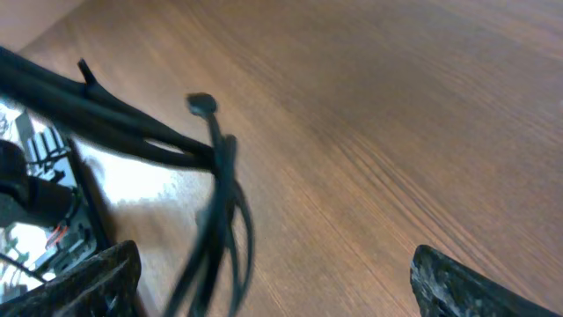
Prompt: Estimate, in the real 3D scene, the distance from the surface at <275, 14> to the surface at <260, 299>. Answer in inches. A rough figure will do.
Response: 18 inches

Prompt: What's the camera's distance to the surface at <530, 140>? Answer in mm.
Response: 318 millimetres

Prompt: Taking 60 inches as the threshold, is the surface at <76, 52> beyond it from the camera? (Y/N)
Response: N

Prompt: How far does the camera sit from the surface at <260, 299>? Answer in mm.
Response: 325 millimetres

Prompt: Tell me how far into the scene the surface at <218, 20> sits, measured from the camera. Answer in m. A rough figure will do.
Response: 0.55 metres

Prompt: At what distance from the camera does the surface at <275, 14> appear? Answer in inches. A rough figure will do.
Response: 20 inches

